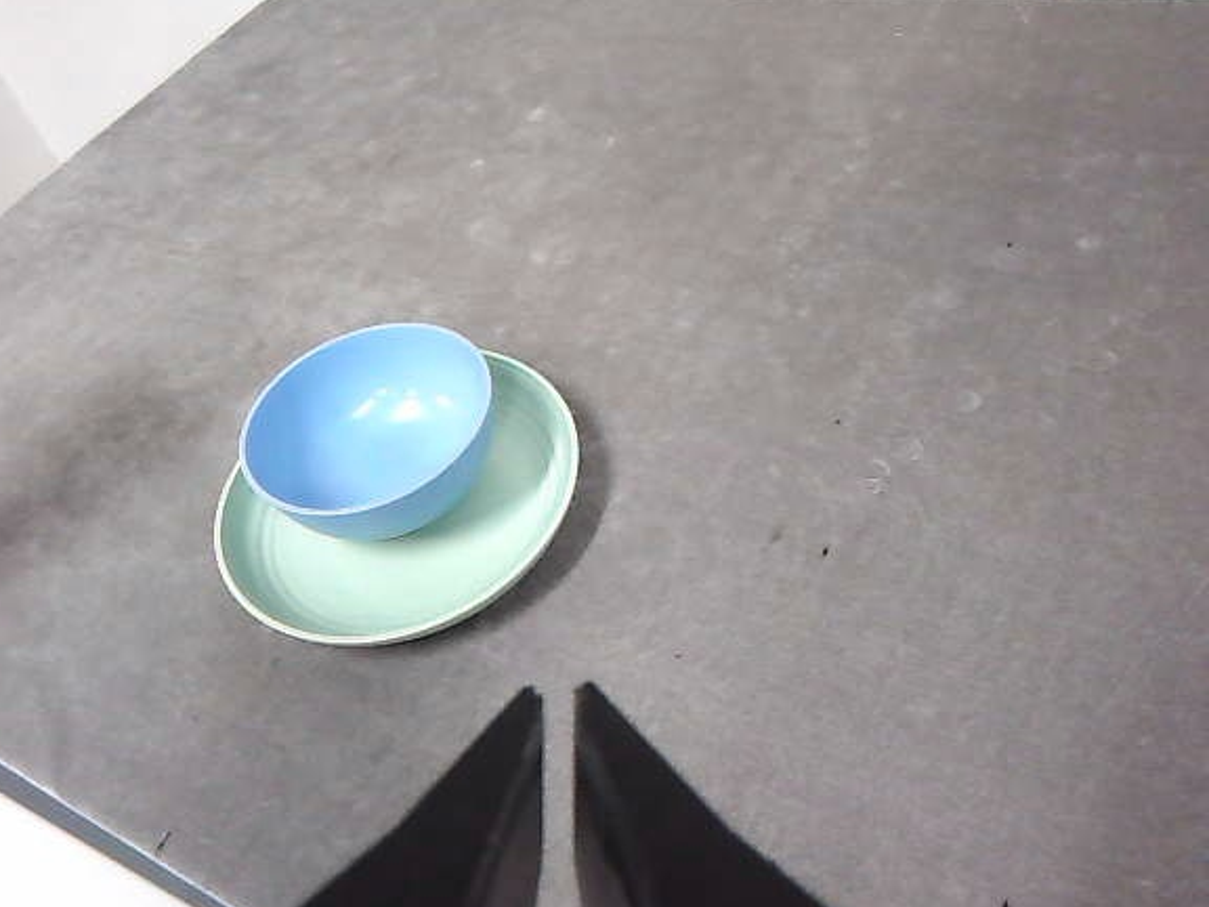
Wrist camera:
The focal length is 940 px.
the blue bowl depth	53.6 cm
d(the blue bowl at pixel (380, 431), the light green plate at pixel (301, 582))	9.8 cm
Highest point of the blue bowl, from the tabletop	5.7 cm
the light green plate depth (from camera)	49.5 cm
